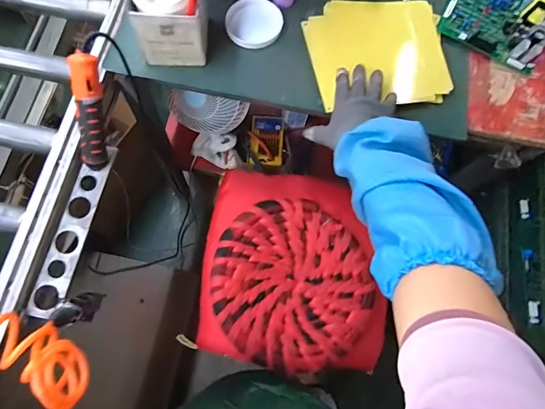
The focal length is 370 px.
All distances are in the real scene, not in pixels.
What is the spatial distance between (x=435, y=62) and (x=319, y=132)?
10.07 inches

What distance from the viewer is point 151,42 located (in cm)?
57.4

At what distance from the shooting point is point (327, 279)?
70.9 centimetres

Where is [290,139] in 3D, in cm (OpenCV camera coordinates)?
(4.8, -17.9, 103.5)

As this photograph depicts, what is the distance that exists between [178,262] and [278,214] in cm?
64.0

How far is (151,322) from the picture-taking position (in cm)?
107.8

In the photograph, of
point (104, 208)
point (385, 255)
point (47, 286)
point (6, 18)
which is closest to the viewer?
point (385, 255)

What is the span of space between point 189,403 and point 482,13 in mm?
929

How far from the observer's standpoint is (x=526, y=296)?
756 millimetres

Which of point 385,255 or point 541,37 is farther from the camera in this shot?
point 541,37

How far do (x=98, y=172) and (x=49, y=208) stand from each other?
9.9cm

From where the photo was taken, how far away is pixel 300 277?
710 mm

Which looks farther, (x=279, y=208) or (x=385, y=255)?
(x=279, y=208)

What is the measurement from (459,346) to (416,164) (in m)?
0.207

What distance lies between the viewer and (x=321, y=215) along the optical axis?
0.741m

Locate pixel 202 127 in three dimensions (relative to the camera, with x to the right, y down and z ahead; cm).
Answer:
(-16.6, -18.3, 86.1)

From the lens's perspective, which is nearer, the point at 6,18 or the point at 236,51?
the point at 236,51

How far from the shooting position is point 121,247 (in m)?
1.225

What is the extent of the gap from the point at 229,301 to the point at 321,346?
0.598 ft

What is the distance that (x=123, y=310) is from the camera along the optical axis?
107.4 cm

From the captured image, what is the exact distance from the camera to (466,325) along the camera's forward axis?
255 millimetres

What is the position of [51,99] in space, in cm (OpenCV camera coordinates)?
(-55.7, -26.4, 88.2)

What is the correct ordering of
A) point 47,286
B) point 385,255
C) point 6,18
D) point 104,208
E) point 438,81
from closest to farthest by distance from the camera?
1. point 385,255
2. point 47,286
3. point 438,81
4. point 104,208
5. point 6,18
